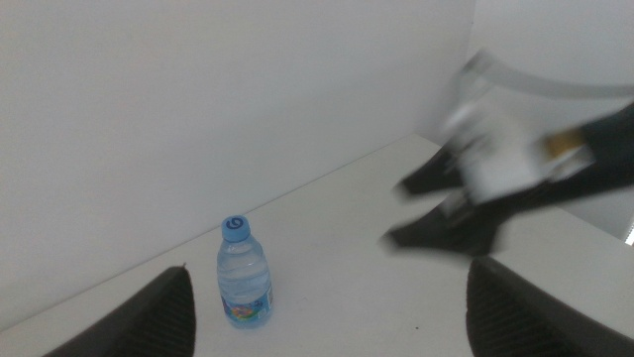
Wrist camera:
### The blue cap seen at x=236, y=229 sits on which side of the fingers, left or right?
left

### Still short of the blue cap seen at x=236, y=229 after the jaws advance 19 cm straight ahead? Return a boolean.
true

